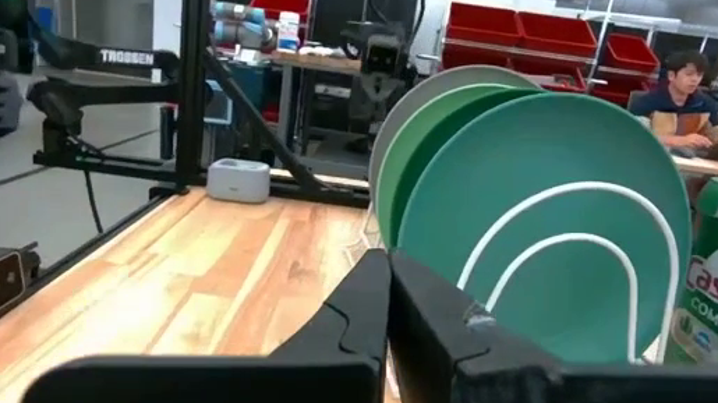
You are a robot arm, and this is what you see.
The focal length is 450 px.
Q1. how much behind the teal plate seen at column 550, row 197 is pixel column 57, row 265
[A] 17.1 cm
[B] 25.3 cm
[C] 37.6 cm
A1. A

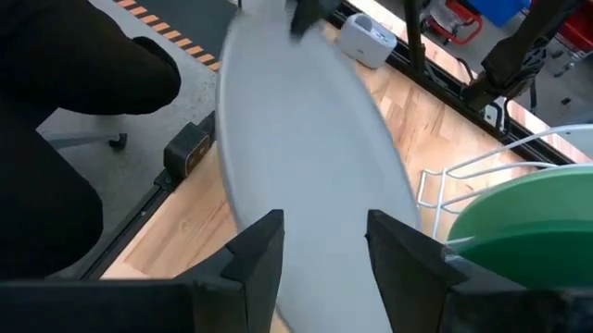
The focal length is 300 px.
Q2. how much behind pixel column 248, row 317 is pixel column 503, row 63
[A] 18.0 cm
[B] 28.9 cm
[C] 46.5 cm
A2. C

